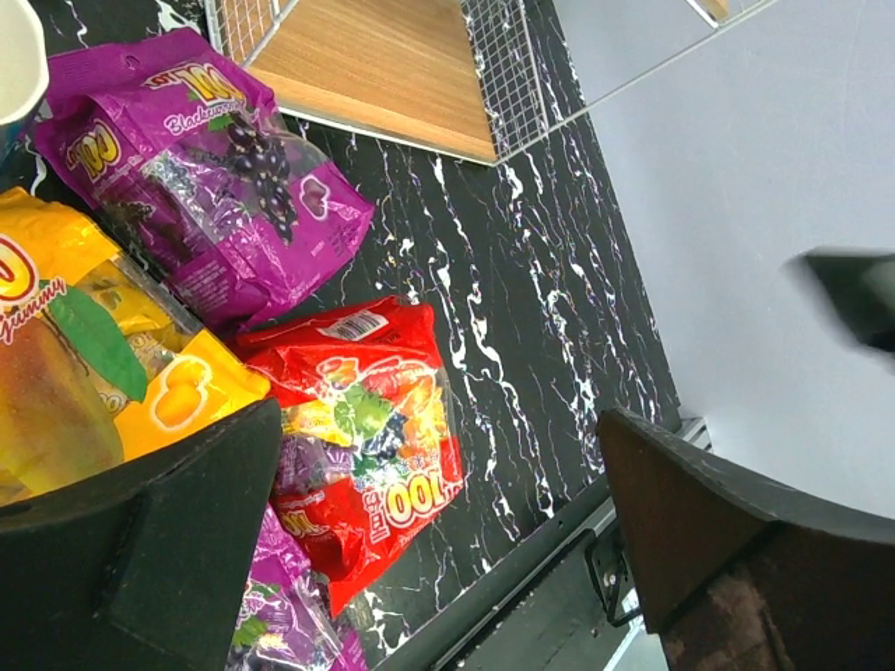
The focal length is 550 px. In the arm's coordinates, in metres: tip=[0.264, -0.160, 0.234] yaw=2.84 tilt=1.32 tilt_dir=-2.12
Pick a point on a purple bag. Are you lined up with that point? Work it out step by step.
Purple bag: at (162, 133)
Going straight down, the gripper lands at: (163, 470)
Offset right in the image ≈ -0.054 m
Offset up in the image ≈ 0.151 m
Image right, in the arm's axes = (cos(yaw), sin(yaw)) = (cos(2.84), sin(2.84)) = (-0.955, 0.297)
Image up, in the arm's axes = (-sin(yaw), cos(yaw)) = (-0.297, -0.955)
Move = offset right · image right + offset up · image up = -0.054 · (-0.955, 0.297) + 0.151 · (-0.297, -0.955) = (0.007, -0.160) m
Target = tip + move = (0.264, -0.160) + (0.007, -0.160) = (0.271, -0.320) m
Distance to move = √(0.007² + (-0.160)²) = 0.160 m
Lined up (within 0.02 m)? 0.160 ≥ 0.02, so no
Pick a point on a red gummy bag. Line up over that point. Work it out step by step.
Red gummy bag: at (371, 469)
Going straight down, the gripper lands at: (163, 470)
Offset right in the image ≈ 0.102 m
Offset up in the image ≈ 0.008 m
Image right, in the arm's axes = (cos(yaw), sin(yaw)) = (cos(2.84), sin(2.84)) = (-0.955, 0.297)
Image up, in the arm's axes = (-sin(yaw), cos(yaw)) = (-0.297, -0.955)
Move = offset right · image right + offset up · image up = 0.102 · (-0.955, 0.297) + 0.008 · (-0.297, -0.955) = (-0.100, 0.023) m
Target = tip + move = (0.264, -0.160) + (-0.100, 0.023) = (0.164, -0.137) m
Distance to move = √((-0.100)² + 0.023²) = 0.103 m
Lined up already (within 0.02 m)? 0.103 ≥ 0.02, so no
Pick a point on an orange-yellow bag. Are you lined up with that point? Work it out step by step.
Orange-yellow bag: at (109, 371)
Going straight down, the gripper lands at: (163, 470)
Offset right in the image ≈ -0.050 m
Offset up in the image ≈ 0.034 m
Image right, in the arm's axes = (cos(yaw), sin(yaw)) = (cos(2.84), sin(2.84)) = (-0.955, 0.297)
Image up, in the arm's axes = (-sin(yaw), cos(yaw)) = (-0.297, -0.955)
Move = offset right · image right + offset up · image up = -0.050 · (-0.955, 0.297) + 0.034 · (-0.297, -0.955) = (0.038, -0.047) m
Target = tip + move = (0.264, -0.160) + (0.038, -0.047) = (0.302, -0.207) m
Distance to move = √(0.038² + (-0.047)²) = 0.060 m
Lined up (within 0.02 m)? 0.060 ≥ 0.02, so no
